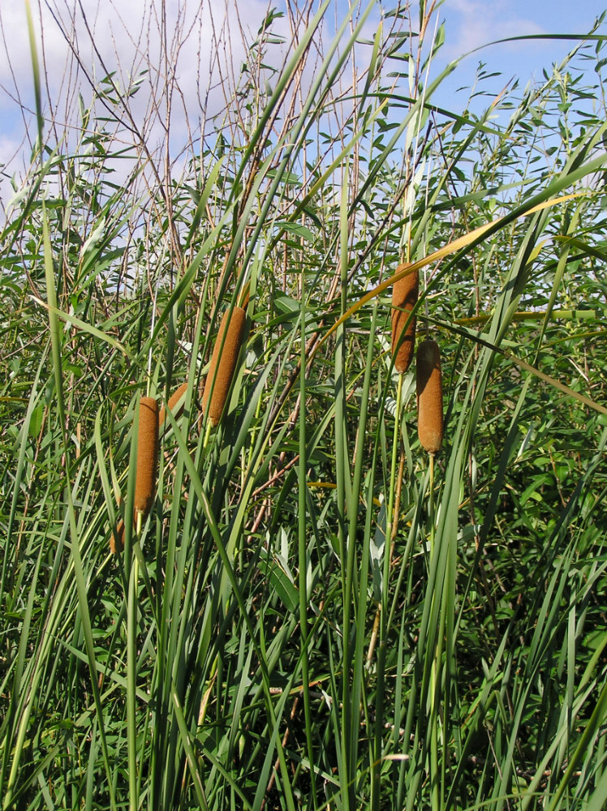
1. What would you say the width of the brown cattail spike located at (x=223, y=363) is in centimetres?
The width across the brown cattail spike located at (x=223, y=363) works out to 3.2 cm.
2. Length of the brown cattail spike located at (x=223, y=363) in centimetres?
The object referred to as the brown cattail spike located at (x=223, y=363) is roughly 15.0 cm long.
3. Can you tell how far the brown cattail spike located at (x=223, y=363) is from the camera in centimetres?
The camera depth at the brown cattail spike located at (x=223, y=363) is 117.2 cm.
